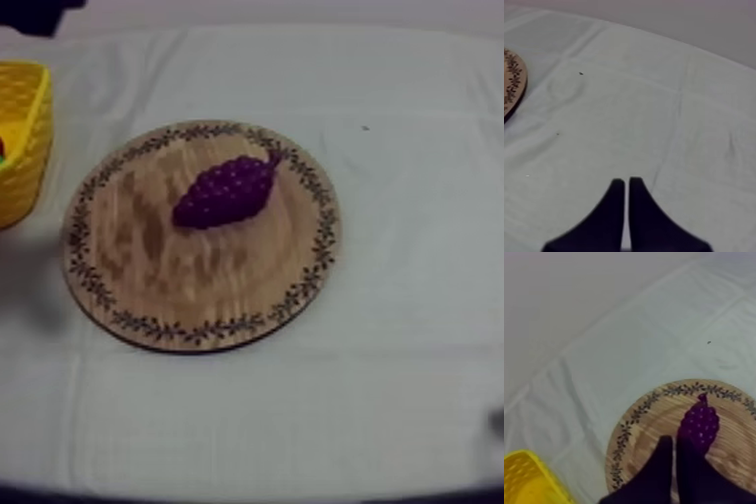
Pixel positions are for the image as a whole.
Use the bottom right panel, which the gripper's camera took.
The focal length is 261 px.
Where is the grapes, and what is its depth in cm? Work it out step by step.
Pixel: (702, 423)
Edge pixels: (685, 412), (717, 432)
Span in pixels = sqrt((717 - 685)^2 + (432 - 412)^2) = 38 px
Actual span ≈ 6.9 cm
Depth = focal length * actual span / span in pixels = 261 * 6.9 / 38 = 47.4 cm
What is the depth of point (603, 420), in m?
0.53
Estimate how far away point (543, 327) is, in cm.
56.3
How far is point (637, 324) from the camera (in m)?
0.66
